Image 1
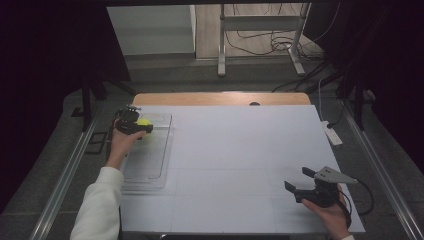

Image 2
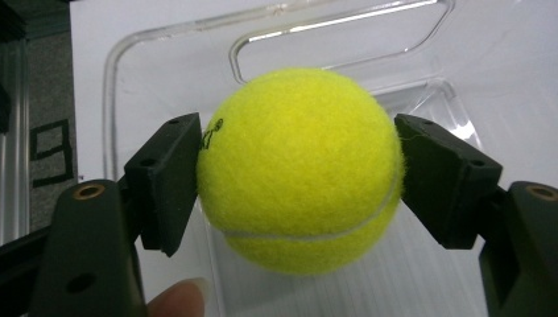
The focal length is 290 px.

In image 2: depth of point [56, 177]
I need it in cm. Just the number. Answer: 84.0
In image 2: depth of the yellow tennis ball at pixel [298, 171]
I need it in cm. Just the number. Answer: 7.8
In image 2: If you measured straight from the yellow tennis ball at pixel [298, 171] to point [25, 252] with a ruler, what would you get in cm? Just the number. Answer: 6.8
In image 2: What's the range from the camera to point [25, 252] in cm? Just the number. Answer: 6.5
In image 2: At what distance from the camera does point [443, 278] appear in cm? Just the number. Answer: 12.9
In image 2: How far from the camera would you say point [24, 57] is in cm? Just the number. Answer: 95.2
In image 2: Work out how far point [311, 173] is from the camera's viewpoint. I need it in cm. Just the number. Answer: 7.8
